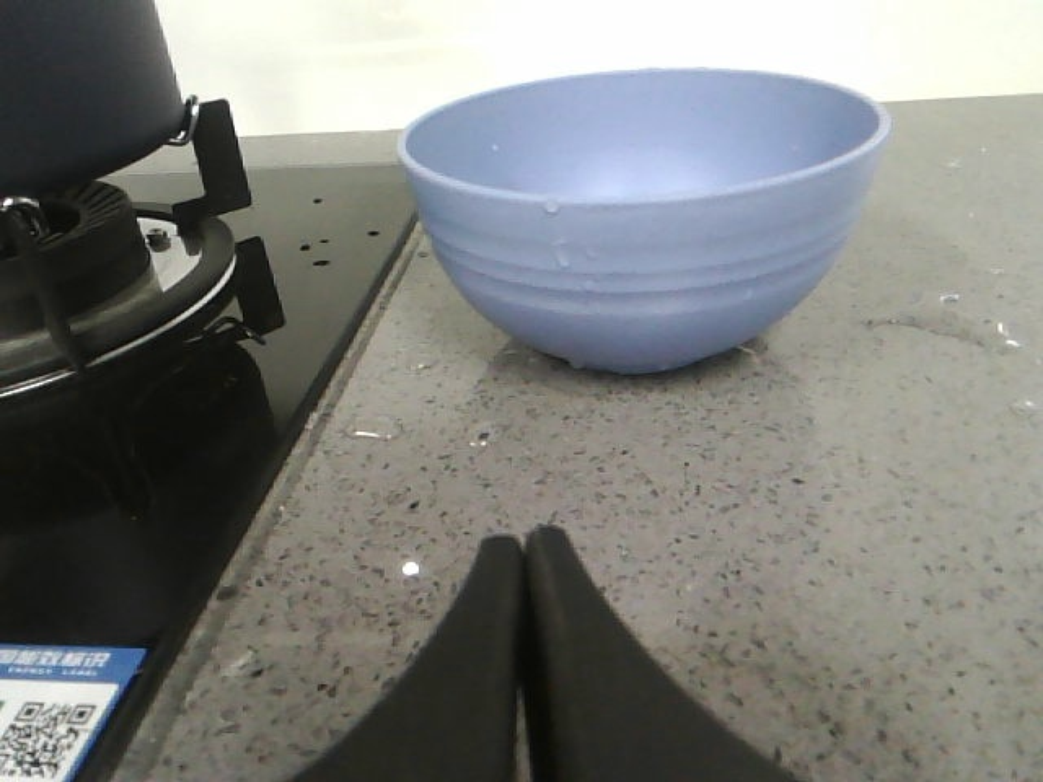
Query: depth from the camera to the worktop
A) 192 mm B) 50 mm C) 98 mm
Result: A) 192 mm
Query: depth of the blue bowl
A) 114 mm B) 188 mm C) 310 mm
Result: B) 188 mm
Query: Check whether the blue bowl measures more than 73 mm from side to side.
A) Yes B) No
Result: A) Yes
